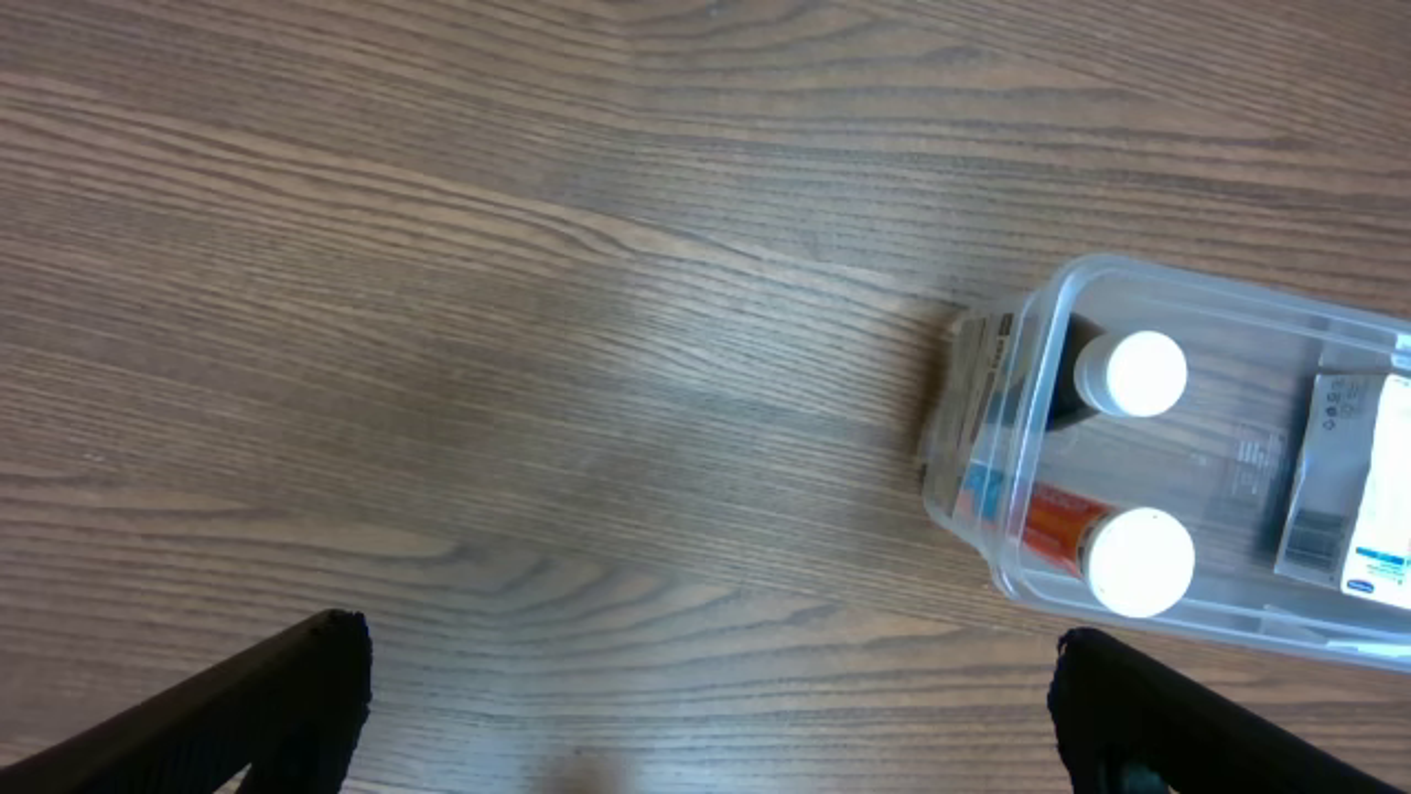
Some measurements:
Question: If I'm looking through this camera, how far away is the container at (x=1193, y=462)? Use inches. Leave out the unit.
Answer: 14.7

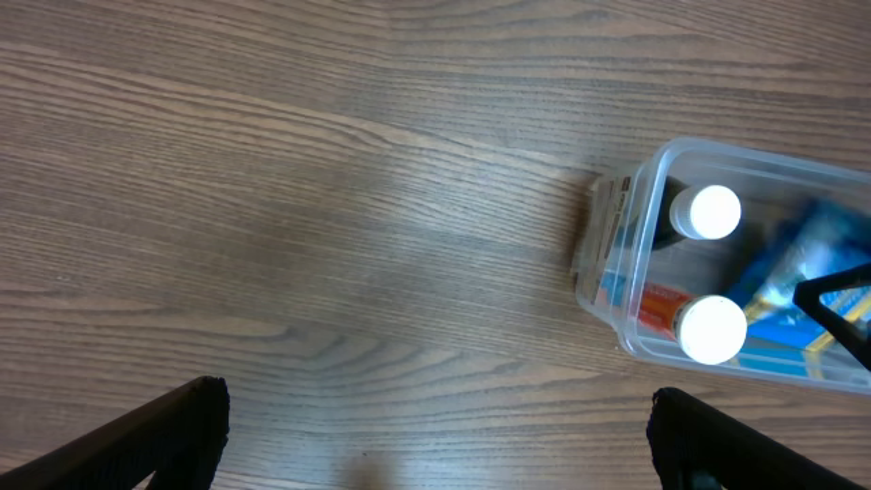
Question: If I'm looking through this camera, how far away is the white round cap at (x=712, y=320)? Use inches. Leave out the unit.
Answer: 8.5

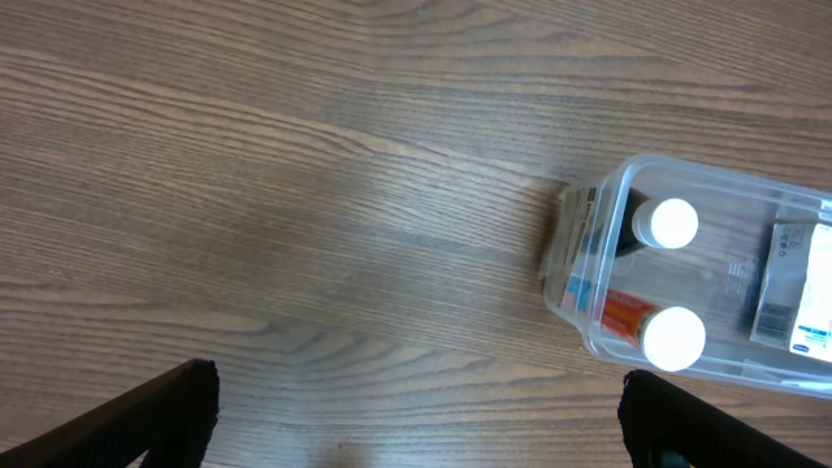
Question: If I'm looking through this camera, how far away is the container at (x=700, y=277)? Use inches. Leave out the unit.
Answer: 14.7

